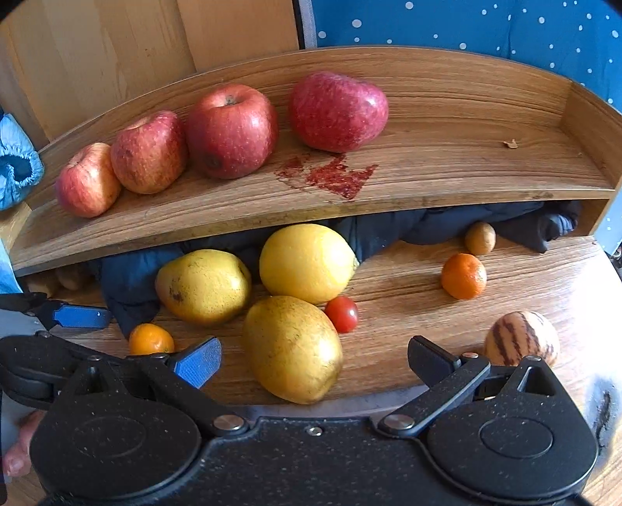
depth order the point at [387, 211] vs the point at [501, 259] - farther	The point at [501, 259]
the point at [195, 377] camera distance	4 inches
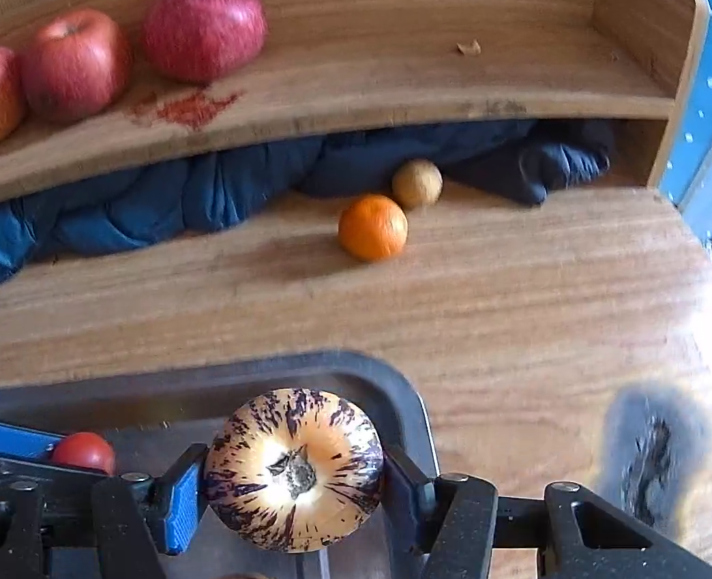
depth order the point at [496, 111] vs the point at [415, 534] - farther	The point at [496, 111]
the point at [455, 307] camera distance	9 inches
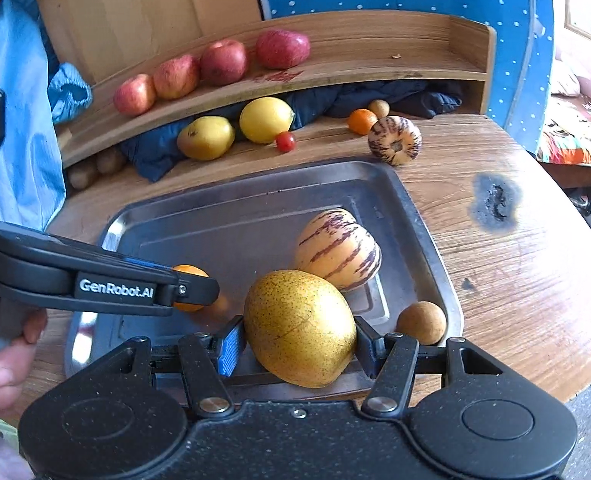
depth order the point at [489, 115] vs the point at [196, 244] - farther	The point at [489, 115]
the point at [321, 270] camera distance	6 inches
